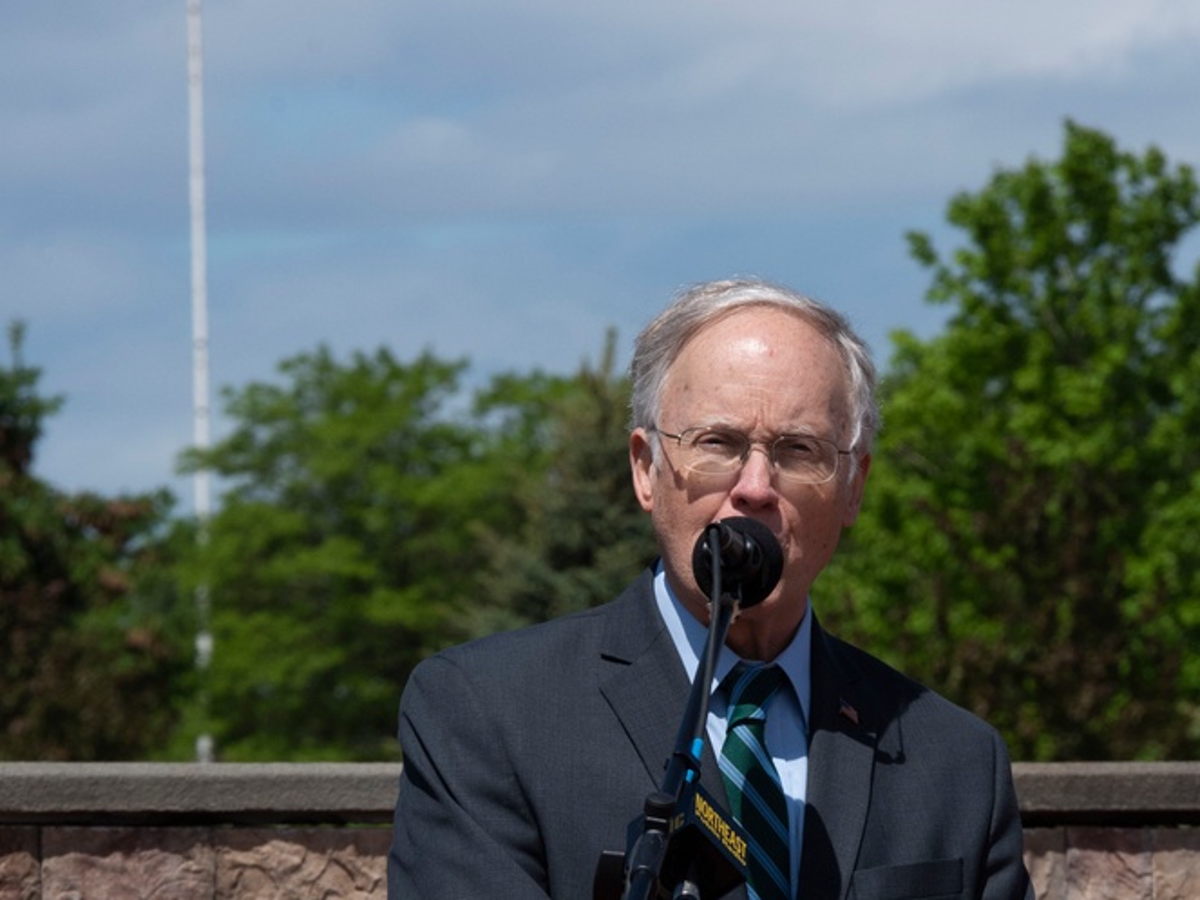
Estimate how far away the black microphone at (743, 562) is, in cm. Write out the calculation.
Edge pixels: (741, 515), (741, 610)
True size parallel to the image plane: about 9.5 cm
Apparent size = 610 - 515 = 95 px
Focal length: about 5480 px
Distance = focal length * true size / apparent size = 5480 * 9.5 / 95 = 548.0 cm
